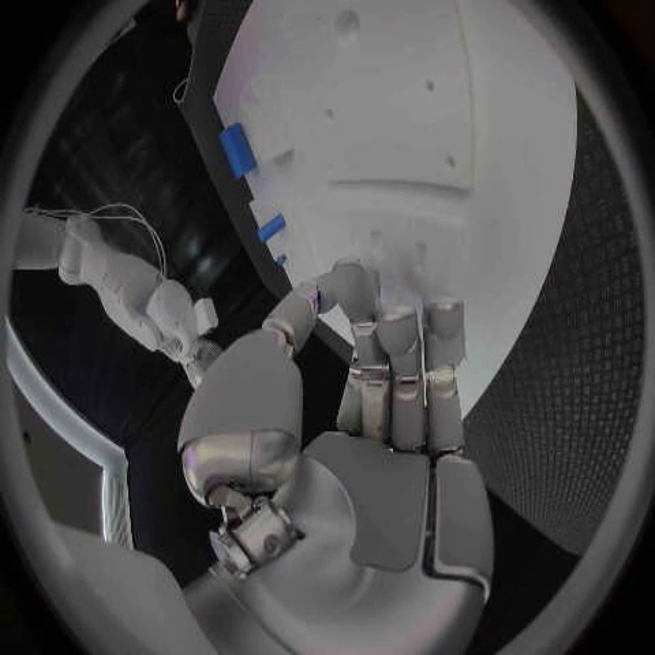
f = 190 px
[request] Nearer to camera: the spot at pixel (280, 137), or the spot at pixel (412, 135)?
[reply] The spot at pixel (412, 135).
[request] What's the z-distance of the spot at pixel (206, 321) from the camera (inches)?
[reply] Roughly 10.6 inches.
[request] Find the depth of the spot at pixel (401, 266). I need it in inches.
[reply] Roughly 5.1 inches.
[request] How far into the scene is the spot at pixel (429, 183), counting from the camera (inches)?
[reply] Roughly 3.3 inches.
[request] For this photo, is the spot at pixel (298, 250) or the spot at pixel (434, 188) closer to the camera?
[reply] The spot at pixel (434, 188).
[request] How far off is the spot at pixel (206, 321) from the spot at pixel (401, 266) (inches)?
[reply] Roughly 11.6 inches.
